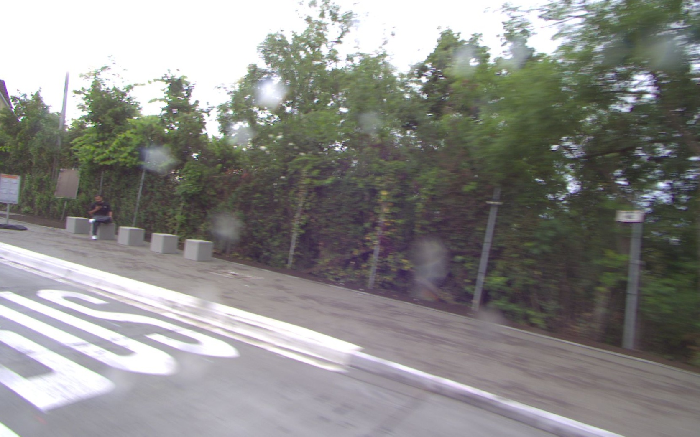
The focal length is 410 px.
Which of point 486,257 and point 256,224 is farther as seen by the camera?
point 256,224

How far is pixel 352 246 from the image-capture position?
10.2 m

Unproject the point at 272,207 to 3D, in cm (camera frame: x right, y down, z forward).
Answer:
(-217, -30, 1163)

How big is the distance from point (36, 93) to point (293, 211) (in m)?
17.4

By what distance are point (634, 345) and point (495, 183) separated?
11.8ft

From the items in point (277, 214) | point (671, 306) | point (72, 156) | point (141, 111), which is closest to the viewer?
point (671, 306)

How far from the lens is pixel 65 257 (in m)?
9.19

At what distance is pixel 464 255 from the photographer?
8686 mm

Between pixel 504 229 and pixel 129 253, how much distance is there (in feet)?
30.9

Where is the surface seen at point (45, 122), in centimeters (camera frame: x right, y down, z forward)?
(-1445, -436, 1979)

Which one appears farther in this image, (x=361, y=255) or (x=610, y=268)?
(x=361, y=255)

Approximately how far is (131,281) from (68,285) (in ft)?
3.43

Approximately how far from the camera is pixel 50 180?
18.7m

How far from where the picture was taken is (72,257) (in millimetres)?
9262

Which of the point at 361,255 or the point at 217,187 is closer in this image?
the point at 361,255

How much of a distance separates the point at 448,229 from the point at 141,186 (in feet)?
37.8

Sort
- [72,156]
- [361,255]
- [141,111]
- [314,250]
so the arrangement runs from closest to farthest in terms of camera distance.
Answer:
[361,255]
[314,250]
[141,111]
[72,156]

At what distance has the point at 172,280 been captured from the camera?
807cm

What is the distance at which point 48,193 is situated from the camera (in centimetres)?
1857

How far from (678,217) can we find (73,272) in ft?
36.5

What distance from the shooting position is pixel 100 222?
12812 mm

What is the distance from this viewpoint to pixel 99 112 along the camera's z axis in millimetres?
16051

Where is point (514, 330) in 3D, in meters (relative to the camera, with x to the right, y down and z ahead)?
(2.82, 1.85, 7.00)
